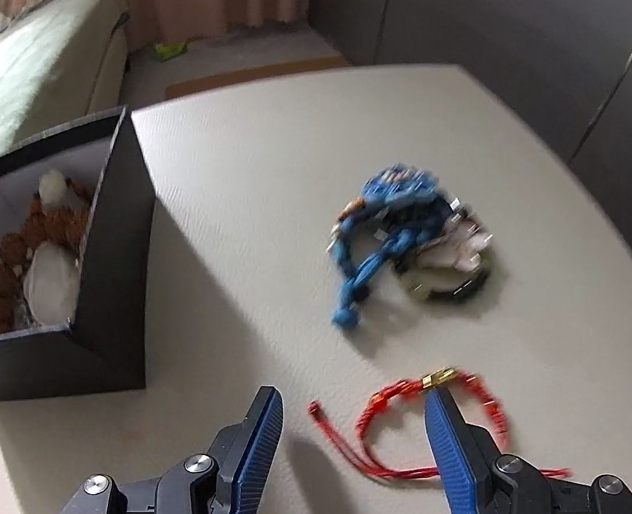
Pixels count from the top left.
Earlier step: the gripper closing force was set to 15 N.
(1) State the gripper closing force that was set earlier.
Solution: The gripper closing force was set to 15 N.
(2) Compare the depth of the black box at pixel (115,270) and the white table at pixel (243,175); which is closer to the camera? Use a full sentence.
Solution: In the comparison between the black box at pixel (115,270) and the white table at pixel (243,175), the closer to the camera is the black box.
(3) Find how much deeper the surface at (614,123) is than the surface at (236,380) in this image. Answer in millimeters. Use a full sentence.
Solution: Compared with the surface at (236,380), the surface at (614,123) is farther from the lens by 260 mm.
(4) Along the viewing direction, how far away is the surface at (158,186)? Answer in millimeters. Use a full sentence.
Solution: The surface at (158,186) has a depth from the camera of 194 mm.
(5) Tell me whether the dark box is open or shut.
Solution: The dark box is open.
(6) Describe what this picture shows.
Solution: A two-fingered gripper reaches over a pale table holding a red cord bracelet, a cluster of blue and other coloured bracelets, and a dark box with brown and white items inside.
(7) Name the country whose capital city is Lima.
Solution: Lima is the capital of Peru.
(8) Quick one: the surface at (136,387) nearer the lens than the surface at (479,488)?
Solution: no
